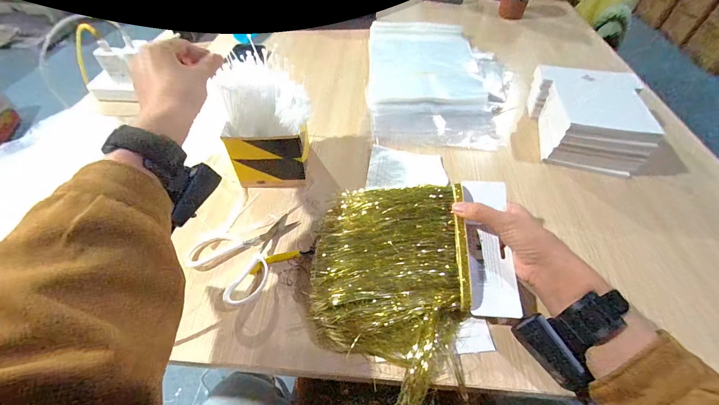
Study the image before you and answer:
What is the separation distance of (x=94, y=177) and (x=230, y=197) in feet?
0.777

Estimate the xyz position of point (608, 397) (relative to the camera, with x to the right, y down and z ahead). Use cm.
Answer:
(22.6, 17.6, 28.2)

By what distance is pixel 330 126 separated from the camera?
0.590 meters

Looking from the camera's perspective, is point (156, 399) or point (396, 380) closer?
point (156, 399)

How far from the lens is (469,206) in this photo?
36.5cm

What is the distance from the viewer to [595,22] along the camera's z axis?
0.934 meters

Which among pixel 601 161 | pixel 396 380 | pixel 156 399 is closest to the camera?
pixel 156 399

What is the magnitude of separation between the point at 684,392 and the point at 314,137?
541 mm

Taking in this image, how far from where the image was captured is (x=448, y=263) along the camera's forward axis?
1.171 ft

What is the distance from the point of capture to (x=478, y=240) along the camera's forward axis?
0.382m

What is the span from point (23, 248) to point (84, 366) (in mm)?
80

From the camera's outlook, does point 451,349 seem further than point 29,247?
Yes

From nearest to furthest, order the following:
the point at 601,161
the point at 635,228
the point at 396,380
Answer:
the point at 396,380, the point at 635,228, the point at 601,161

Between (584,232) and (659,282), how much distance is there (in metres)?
0.102

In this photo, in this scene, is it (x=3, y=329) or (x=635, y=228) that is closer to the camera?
(x=3, y=329)

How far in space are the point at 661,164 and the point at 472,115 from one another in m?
0.356

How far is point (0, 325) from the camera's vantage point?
0.167 meters

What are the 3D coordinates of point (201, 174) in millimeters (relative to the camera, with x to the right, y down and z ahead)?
(-166, -29, 329)

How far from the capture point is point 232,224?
439mm

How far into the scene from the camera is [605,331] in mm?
298

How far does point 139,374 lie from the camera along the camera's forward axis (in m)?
0.199

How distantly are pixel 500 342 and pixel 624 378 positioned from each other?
0.105 metres

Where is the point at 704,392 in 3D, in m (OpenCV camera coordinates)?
(0.280, 0.154, 0.253)
